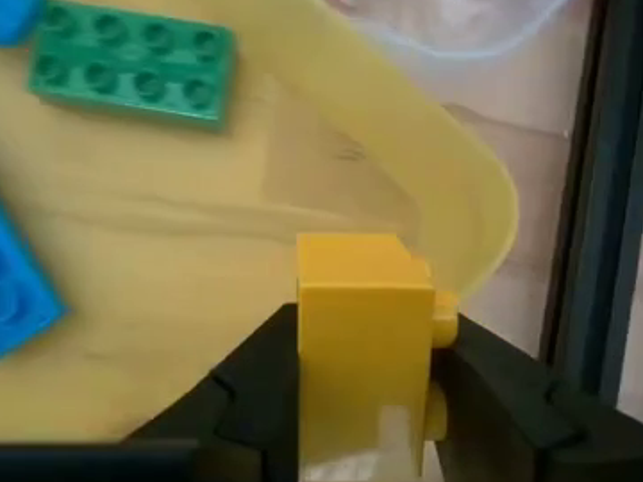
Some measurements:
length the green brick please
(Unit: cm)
6.4 centimeters

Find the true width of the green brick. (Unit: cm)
3.2 centimeters

